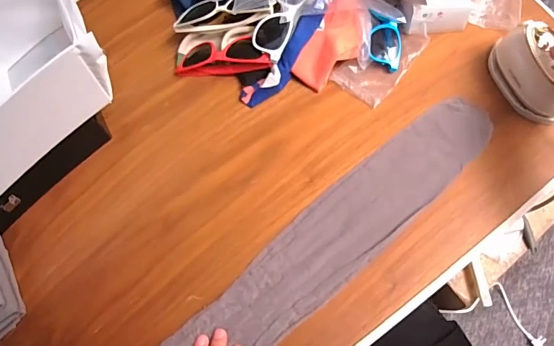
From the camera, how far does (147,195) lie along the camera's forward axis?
529mm

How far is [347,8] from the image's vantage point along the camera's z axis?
0.55 m

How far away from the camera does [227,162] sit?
538 millimetres

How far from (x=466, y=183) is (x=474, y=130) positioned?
0.244 ft

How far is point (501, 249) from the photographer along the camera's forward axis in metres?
0.91

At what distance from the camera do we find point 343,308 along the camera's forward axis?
453 mm

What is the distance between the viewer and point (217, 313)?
1.528 ft

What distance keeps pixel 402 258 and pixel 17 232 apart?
1.698ft

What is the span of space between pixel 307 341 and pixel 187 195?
221 mm

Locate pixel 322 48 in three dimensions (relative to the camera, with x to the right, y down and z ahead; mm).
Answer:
(53, -161, 555)

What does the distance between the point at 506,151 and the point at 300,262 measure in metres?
0.29

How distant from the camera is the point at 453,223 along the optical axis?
47.9 cm

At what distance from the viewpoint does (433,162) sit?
508 millimetres

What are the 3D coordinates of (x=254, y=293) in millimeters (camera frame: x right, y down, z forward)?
(-27, 129, 468)

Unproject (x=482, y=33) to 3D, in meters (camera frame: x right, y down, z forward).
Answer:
(0.288, -0.214, 0.576)

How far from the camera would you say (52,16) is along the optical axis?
1.773 ft

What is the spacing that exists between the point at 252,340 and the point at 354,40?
1.251 feet
